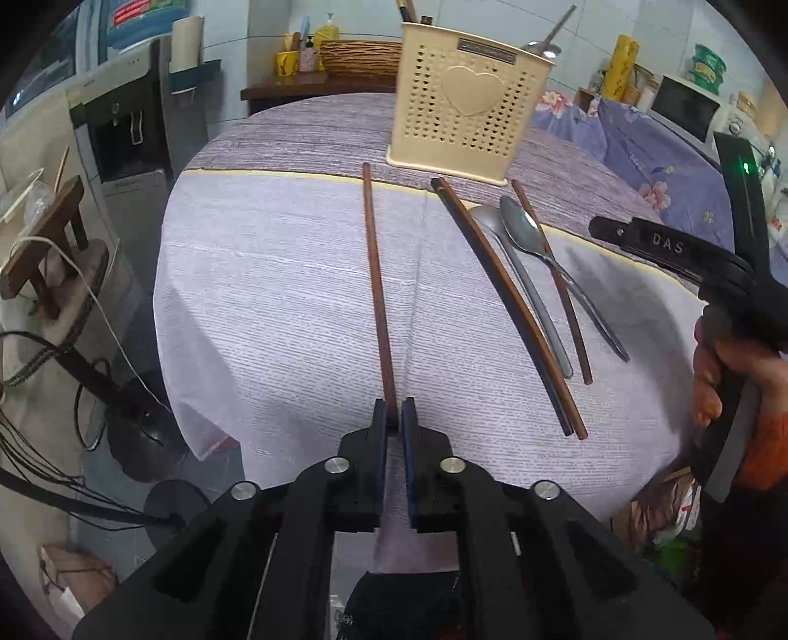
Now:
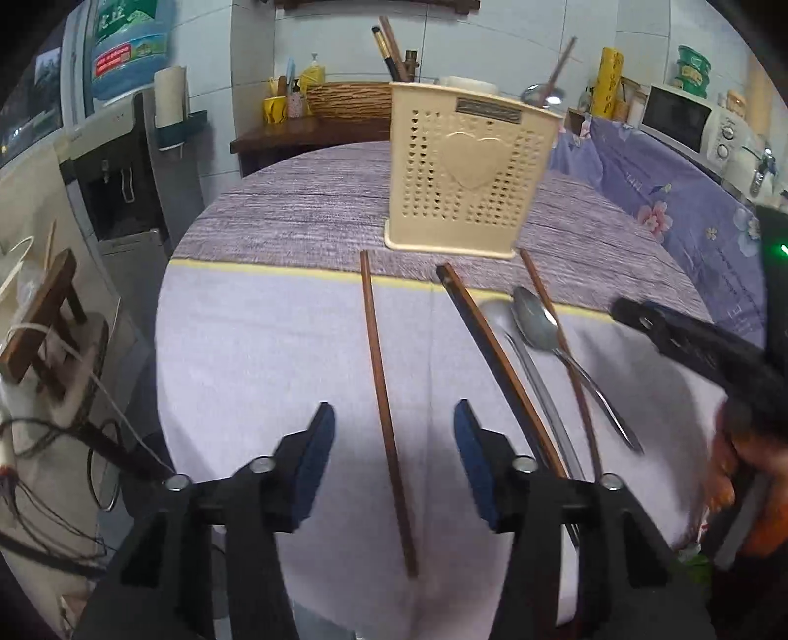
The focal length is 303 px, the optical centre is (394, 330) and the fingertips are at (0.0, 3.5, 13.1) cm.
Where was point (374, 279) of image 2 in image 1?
[374, 183]
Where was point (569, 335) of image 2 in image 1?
[554, 245]
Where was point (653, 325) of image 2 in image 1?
[626, 231]
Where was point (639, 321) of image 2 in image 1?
[616, 233]
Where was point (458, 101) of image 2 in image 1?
[460, 40]
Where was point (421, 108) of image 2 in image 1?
[427, 43]
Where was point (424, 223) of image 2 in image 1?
[423, 144]
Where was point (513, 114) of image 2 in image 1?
[508, 56]
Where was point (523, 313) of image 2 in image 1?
[509, 218]
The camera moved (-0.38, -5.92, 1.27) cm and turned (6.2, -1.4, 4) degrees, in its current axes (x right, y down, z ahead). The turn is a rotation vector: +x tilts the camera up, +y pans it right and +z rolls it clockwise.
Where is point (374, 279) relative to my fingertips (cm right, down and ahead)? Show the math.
Match in image 1: (374, 183)
Lens distortion: too large to triangulate
Depth ~ 24.7 cm
Right of the camera = (x - centre x) * depth / focal length = (374 - 394) * 24.7 / 303 = -1.6 cm
Down from the camera = (y - centre y) * depth / focal length = (279 - 330) * 24.7 / 303 = -4.2 cm
From the fingertips = (right, down, depth) - fingertips = (-1.6, -4.2, 24.7) - (0.0, 3.5, 13.1) = (-1.6, -7.7, 11.6) cm
Between the fingers? no
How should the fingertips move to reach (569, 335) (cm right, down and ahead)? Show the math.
Match in image 1: (554, 245)
Lens distortion: too large to triangulate
Depth ~ 21.9 cm
Right of the camera ~ 14.4 cm
Down from the camera ~ 0.4 cm
From the fingertips = (right, down, depth) - fingertips = (14.4, 0.4, 21.9) - (0.0, 3.5, 13.1) = (14.4, -3.1, 8.8) cm
Between the fingers? no
